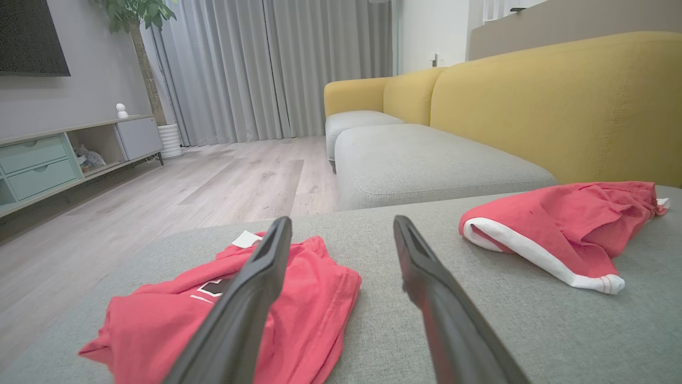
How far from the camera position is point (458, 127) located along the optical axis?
1.263 metres

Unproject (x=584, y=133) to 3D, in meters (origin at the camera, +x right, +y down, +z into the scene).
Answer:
(0.617, -0.179, 0.633)

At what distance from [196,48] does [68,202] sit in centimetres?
230.3

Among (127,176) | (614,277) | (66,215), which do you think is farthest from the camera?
(127,176)

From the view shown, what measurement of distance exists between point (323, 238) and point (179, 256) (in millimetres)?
204

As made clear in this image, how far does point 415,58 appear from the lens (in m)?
2.491

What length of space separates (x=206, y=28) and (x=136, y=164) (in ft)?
5.849

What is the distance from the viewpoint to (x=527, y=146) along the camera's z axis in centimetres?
82.2

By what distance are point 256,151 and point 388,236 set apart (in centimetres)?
274.0

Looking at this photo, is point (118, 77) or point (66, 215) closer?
point (66, 215)

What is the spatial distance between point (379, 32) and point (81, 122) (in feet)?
10.380

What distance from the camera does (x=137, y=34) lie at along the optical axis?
7.896 ft

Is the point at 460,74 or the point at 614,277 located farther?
the point at 460,74

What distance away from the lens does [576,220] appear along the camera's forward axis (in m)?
0.283

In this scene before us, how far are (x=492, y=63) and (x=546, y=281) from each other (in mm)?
1082

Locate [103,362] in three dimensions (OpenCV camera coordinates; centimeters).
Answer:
(-15.4, 10.3, 16.0)

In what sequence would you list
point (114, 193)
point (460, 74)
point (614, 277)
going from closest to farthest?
point (614, 277) < point (460, 74) < point (114, 193)

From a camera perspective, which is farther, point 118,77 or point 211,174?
point 118,77

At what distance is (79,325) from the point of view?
0.853 feet

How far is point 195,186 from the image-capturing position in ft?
6.071

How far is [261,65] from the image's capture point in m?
3.187

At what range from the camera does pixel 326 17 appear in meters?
3.049

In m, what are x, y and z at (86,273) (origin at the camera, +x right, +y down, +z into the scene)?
(-0.991, 0.271, 0.970)
